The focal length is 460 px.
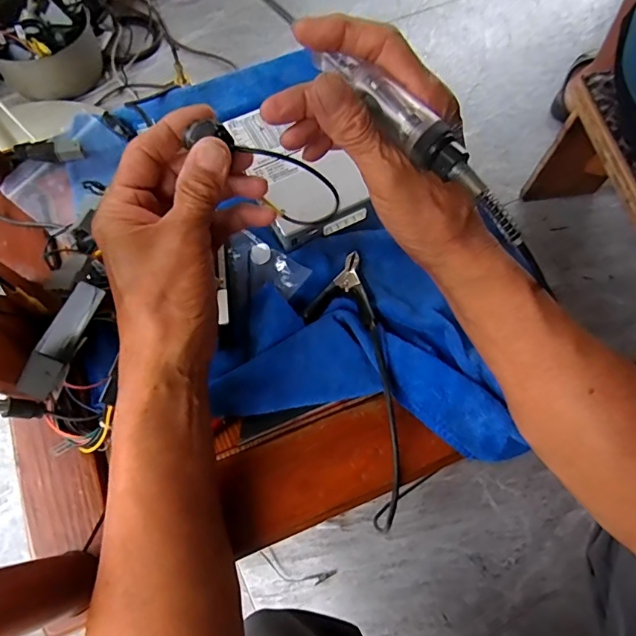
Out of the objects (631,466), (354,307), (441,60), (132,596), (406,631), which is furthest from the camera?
(441,60)

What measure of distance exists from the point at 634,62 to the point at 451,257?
1.659ft

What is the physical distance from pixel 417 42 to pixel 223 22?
0.465 meters

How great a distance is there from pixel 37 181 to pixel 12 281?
0.442ft

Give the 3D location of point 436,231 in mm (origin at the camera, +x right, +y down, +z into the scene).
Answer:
(68, -50, 266)

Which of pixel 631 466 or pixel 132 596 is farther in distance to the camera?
pixel 631 466

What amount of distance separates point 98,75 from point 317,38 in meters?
0.989

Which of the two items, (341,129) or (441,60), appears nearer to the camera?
(341,129)

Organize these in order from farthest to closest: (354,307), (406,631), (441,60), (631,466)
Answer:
1. (441,60)
2. (406,631)
3. (354,307)
4. (631,466)

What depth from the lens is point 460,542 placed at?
2.244ft

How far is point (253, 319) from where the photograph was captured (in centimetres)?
36.6

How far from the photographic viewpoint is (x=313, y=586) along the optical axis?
66.3 cm

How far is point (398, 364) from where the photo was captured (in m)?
0.343

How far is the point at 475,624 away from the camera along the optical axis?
2.121ft

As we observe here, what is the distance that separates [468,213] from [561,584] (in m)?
0.665

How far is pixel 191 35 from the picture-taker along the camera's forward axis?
3.602 feet

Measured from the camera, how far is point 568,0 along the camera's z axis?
1.155 m

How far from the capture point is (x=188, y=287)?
0.825 feet

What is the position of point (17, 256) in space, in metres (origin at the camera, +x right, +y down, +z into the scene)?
(-0.259, -0.053, 0.398)

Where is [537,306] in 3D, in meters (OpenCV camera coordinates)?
(0.130, -0.007, 0.274)

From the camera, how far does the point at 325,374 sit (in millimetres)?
345

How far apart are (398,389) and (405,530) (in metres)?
0.445

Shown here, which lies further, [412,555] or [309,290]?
[412,555]
